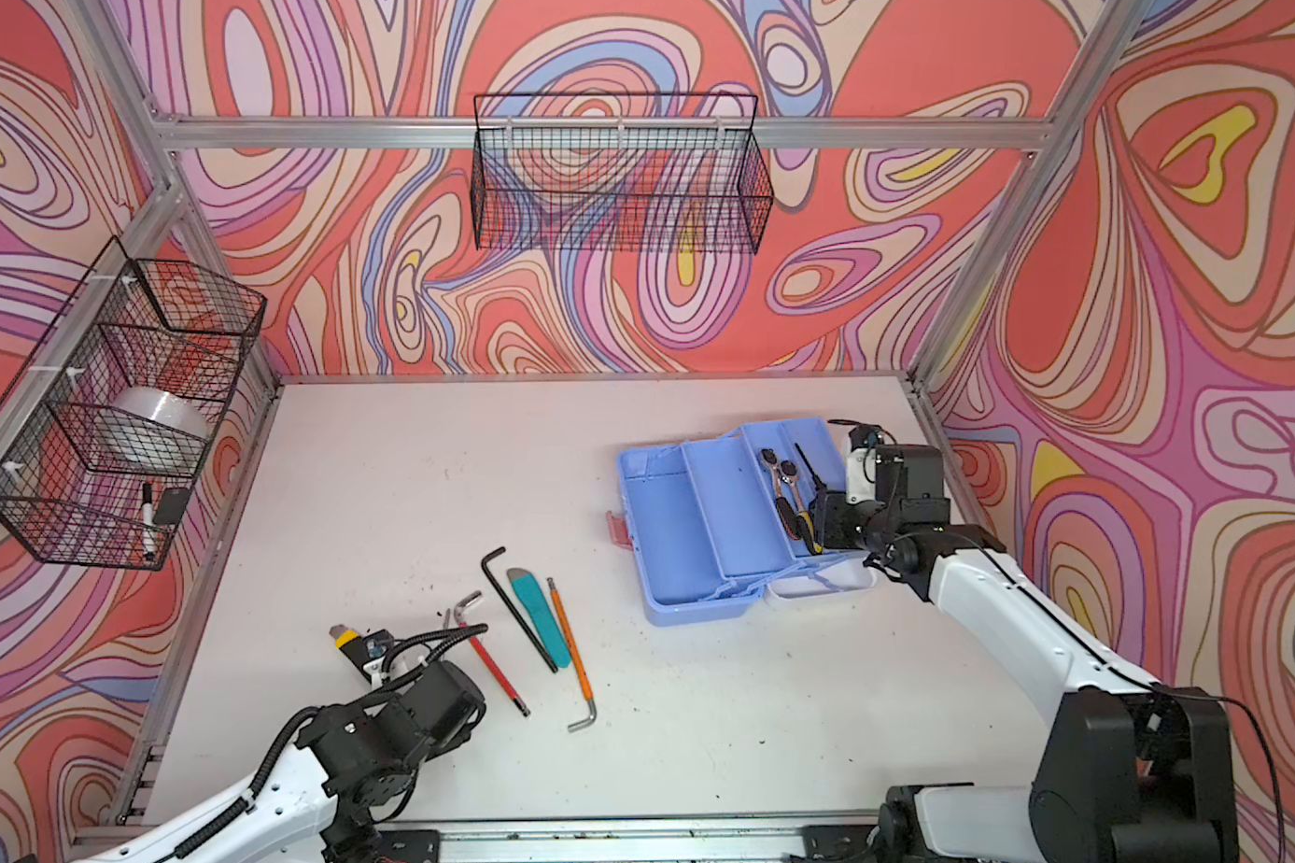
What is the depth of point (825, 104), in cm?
92.7
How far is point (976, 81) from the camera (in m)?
0.92
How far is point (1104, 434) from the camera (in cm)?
85.3
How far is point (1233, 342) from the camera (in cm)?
68.9
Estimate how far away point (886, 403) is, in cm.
125.9
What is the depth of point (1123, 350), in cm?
82.6
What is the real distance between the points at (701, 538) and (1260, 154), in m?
0.69
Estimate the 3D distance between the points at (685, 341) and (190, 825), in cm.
99.9
